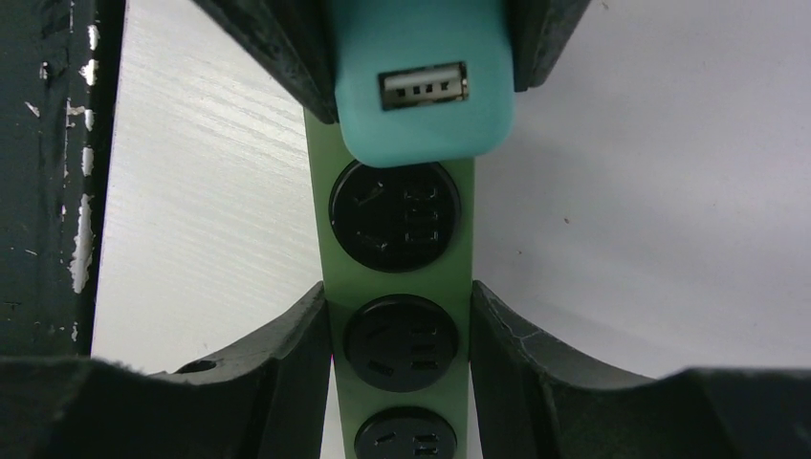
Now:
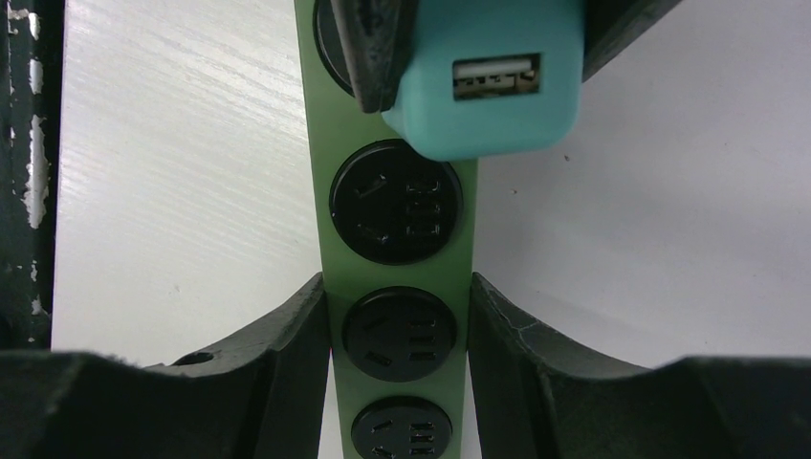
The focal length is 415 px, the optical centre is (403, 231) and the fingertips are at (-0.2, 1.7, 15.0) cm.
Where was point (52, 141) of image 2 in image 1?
[98, 215]
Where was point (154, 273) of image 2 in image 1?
[184, 332]
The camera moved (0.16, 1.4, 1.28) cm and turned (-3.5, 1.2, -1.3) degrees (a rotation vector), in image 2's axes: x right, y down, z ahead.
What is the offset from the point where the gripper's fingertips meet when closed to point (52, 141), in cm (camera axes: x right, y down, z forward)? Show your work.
Same point in image 1: (98, 215)
Lens distortion: small
Without the rotation = (98, 215) rotated by (3.5, -1.2, 1.3) degrees = (84, 182)
Shift in y = 182 − 141 = 41 px
Pixels from centre = 182 − 231 = -49 px
Depth = (focal length × move down − pixels from centre × move ahead) / shift = (415 × 1.4 − (-49) × 1.28) / 41 = (581 − (-62.72)) / 41 = 643.72 / 41 = 15.7 cm
Right of the camera ≈ -13.5 cm
Down from the camera ≈ -3.4 cm
From the fingertips = (right, down, depth) − fingertips = (-13.5, -3.4, 15.7) − (-0.2, 1.7, 15.0) = (-13.3, -5.1, 0.7) cm
Is that point where the fingertips would close? no
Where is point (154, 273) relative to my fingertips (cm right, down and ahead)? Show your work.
Same point in image 1: (184, 332)
Lens distortion: small
Without the rotation = (184, 332) rotated by (3.5, -1.2, 1.3) degrees = (174, 301)
Shift in y = 301 − 273 = 28 px
Pixels from centre = 301 − 231 = 70 px
Depth = (focal length × move down − pixels from centre × move ahead) / shift = (415 × 1.4 − 70 × 1.28) / 28 = (581 − 89.6) / 28 = 491.4 / 28 = 17.6 cm
Right of the camera = (x − centre x) × depth / focal length = (154 − 403) × 17.6 / 415 = -10.6 cm
Down from the camera = (y − centre y) × depth / focal length = (273 − 231) × 17.6 / 415 = 1.8 cm
From the fingertips = (right, down, depth) − fingertips = (-10.6, 1.8, 17.6) − (-0.2, 1.7, 15.0) = (-10.4, 0.1, 2.6) cm
Is that point where the fingertips would close? no
